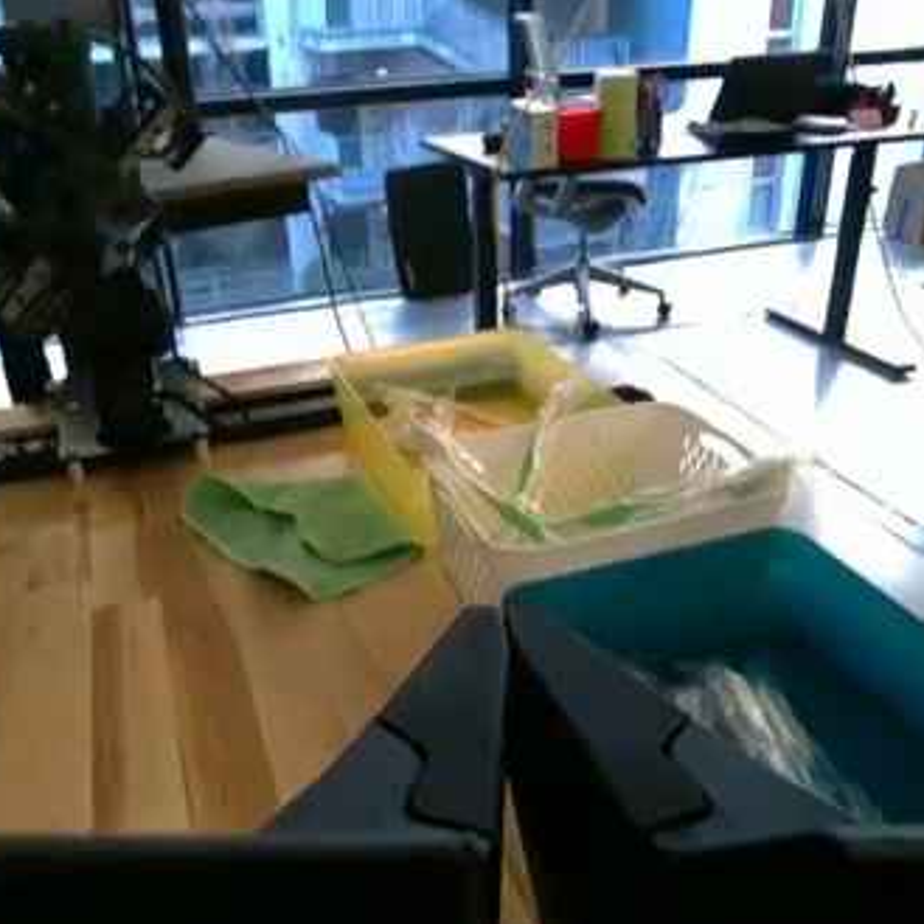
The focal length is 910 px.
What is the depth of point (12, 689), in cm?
52.7
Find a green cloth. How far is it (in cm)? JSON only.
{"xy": [313, 526], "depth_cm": 66.1}
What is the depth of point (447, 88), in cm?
373.6
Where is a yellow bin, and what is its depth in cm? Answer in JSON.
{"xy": [456, 386], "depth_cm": 86.7}
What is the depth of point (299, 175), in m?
1.267
